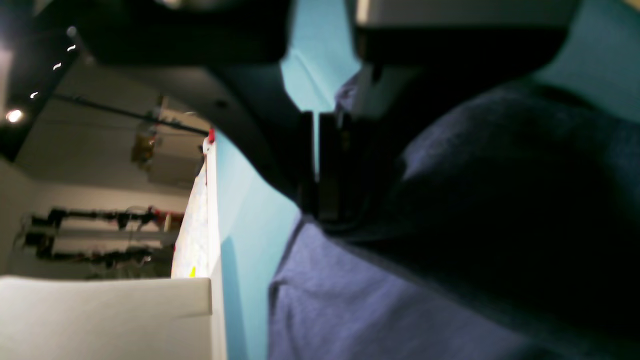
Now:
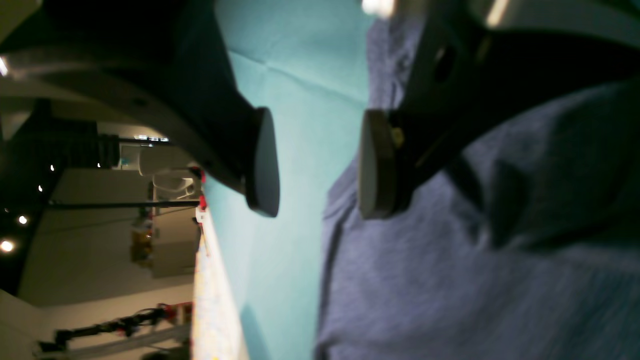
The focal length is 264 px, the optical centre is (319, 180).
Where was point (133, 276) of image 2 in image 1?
[130, 175]
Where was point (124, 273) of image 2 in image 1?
[122, 170]
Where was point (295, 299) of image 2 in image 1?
[267, 246]
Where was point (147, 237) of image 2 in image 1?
[149, 142]
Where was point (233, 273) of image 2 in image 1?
[225, 208]
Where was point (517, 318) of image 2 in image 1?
[377, 299]
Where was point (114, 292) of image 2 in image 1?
[109, 184]
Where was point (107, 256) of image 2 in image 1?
[108, 150]
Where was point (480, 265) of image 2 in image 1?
[371, 266]
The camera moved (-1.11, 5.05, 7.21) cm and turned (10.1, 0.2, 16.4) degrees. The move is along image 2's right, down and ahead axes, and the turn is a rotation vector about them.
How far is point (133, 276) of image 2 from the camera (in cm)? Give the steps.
Same point in image 1: (130, 175)
Lens distortion: small
Without the rotation = (130, 175) rotated by (-10.1, -0.2, -16.4) degrees = (136, 277)
Disparity in x = 136 − 133 = 3 px, too small to triangulate
Depth by eye ≈ 344.0 cm
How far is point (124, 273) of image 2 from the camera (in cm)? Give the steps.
Same point in image 1: (122, 170)
Lens distortion: small
Without the rotation = (122, 170) rotated by (-10.1, -0.2, -16.4) degrees = (127, 274)
Disparity in x = 127 − 124 = 3 px, too small to triangulate
Depth by eye ≈ 341.0 cm
